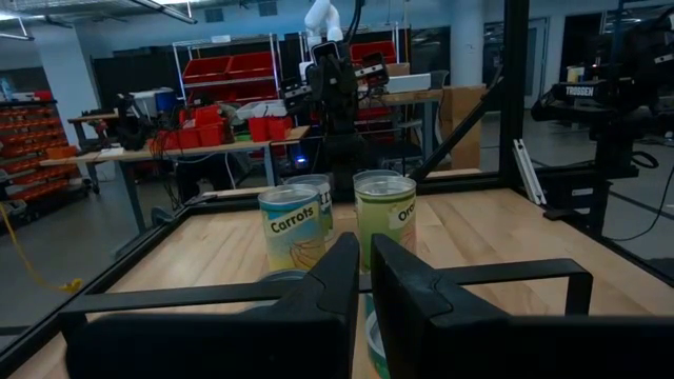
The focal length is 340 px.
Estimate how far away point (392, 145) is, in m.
2.931
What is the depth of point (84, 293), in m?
0.473
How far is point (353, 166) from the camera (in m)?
0.761
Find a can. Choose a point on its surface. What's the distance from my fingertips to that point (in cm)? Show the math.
Where the fingertips would meet: at (370, 252), depth ≈ 11.0 cm
Can: at (289, 201), depth ≈ 34.5 cm
Ahead = object depth - fingertip depth = 34.5 - 11.0 = 23.5 cm
Right of the fingertips ≈ -6.1 cm
Down from the fingertips ≈ -1.0 cm
Distance = √(ahead² + right² + down²) = √(23.5² + (-6.1)² + (-1.0)²) = 24.3 cm
